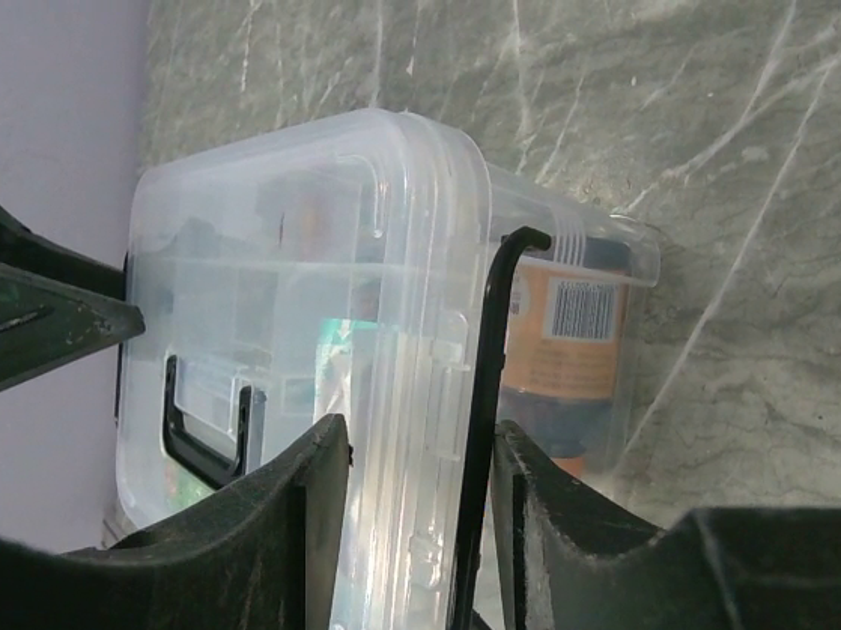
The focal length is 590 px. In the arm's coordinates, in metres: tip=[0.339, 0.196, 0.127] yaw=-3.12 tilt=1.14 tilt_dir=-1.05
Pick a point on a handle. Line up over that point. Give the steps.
Handle: pixel (215, 469)
Spot straight below the gripper: (433, 423)
Offset right in the image ≈ -0.095 m
Offset up in the image ≈ -0.021 m
Image right, in the arm's axes = (cos(yaw), sin(yaw)) = (cos(-3.12), sin(-3.12)) = (-1.000, -0.022)
Image up, in the arm's axes = (-sin(yaw), cos(yaw)) = (0.022, -1.000)
Move = offset right × image right + offset up × image up = -0.095 × (-1.000, -0.022) + (-0.021) × (0.022, -1.000) = (0.095, 0.023) m
New position = tip + move = (0.339, 0.196) + (0.095, 0.023) = (0.434, 0.219) m
Length of the move = √(0.095² + 0.023²) = 0.098 m
Lined up to begin with (within 0.02 m)? 0.098 ≥ 0.02, so no
